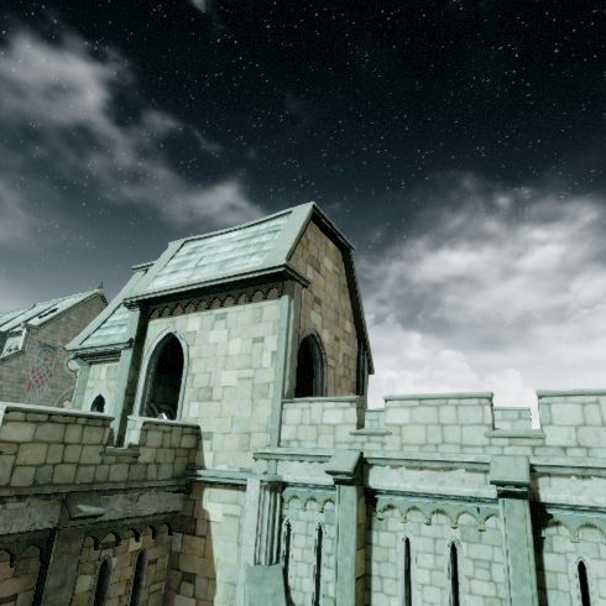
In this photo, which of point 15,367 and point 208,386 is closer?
point 208,386

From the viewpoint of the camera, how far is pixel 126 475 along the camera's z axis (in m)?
9.55

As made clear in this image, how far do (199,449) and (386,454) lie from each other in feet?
18.9

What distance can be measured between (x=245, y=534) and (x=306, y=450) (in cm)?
252

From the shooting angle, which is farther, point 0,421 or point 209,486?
point 209,486

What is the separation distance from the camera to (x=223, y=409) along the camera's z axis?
1144 cm

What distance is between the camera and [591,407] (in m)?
6.84

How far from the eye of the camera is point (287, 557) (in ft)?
30.5

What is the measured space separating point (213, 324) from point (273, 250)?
3095 mm

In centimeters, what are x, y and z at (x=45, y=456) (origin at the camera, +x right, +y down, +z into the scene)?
(-517, 313, 820)

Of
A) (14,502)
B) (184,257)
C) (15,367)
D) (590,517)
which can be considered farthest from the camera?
(15,367)

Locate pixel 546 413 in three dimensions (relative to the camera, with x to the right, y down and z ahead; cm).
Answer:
(475, 216, 720)

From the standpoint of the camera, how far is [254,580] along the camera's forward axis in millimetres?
8675

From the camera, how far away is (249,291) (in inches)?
489

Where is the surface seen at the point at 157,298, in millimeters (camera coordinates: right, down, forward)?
(-4869, -94, 13943)

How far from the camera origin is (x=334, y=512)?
8913 millimetres

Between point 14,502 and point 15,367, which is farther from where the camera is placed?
point 15,367

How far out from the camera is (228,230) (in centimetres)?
1509

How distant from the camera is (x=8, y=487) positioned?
24.5 feet

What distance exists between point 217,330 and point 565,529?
33.4 ft

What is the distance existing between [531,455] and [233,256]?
1004cm

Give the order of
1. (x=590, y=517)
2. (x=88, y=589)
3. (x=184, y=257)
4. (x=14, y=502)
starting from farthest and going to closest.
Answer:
(x=184, y=257)
(x=88, y=589)
(x=14, y=502)
(x=590, y=517)

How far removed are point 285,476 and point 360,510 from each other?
2164mm
